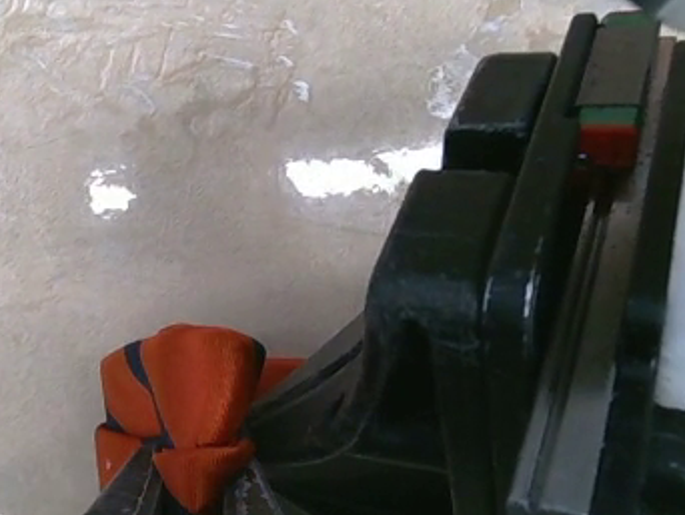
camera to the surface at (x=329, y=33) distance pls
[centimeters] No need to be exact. Approximately 21 centimeters
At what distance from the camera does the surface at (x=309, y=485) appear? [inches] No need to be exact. Approximately 5 inches
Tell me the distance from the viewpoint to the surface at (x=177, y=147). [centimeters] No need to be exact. Approximately 19 centimeters
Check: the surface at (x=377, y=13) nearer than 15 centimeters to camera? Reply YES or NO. NO
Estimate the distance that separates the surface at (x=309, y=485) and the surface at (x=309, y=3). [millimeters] Approximately 127 millimeters
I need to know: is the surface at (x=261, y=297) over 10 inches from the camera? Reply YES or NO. NO
